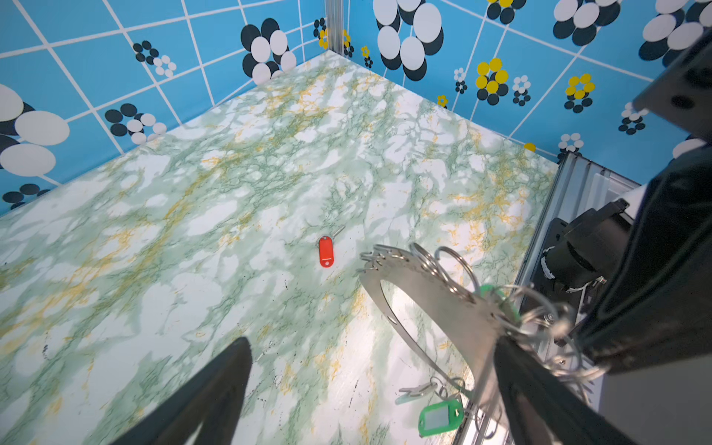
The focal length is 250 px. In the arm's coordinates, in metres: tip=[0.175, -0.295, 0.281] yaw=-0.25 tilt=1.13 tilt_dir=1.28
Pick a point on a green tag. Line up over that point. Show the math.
Green tag: at (441, 416)
Spot straight below the gripper: (351, 393)
Gap right in the image ≈ 0.108 m
Gap up in the image ≈ -0.021 m
Image right, in the arm's axes = (cos(yaw), sin(yaw)) = (cos(-0.25), sin(-0.25)) = (0.969, -0.247)
Image up, in the arm's axes = (-sin(yaw), cos(yaw)) = (0.247, 0.969)
Move = gap right · image right + gap up · image up = 0.108 · (0.969, -0.247) + (-0.021) · (0.247, 0.969) = (0.099, -0.047) m
Goal = tip + move = (0.175, -0.295) + (0.099, -0.047) = (0.274, -0.342) m
Length of the move = √(0.099² + (-0.047)²) = 0.110 m
Already lined up (within 0.02 m)? 0.110 ≥ 0.02, so no
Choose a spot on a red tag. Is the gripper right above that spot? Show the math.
Red tag: at (325, 241)
Spot straight below the gripper: (351, 393)
Gap right in the image ≈ -0.048 m
Gap up in the image ≈ 0.190 m
Image right, in the arm's axes = (cos(yaw), sin(yaw)) = (cos(-0.25), sin(-0.25)) = (0.969, -0.247)
Image up, in the arm's axes = (-sin(yaw), cos(yaw)) = (0.247, 0.969)
Move = gap right · image right + gap up · image up = -0.048 · (0.969, -0.247) + 0.190 · (0.247, 0.969) = (0.000, 0.196) m
Goal = tip + move = (0.175, -0.295) + (0.000, 0.196) = (0.175, -0.099) m
Length of the move = √(0.000² + 0.196²) = 0.196 m
Lined up (within 0.02 m)? 0.196 ≥ 0.02, so no
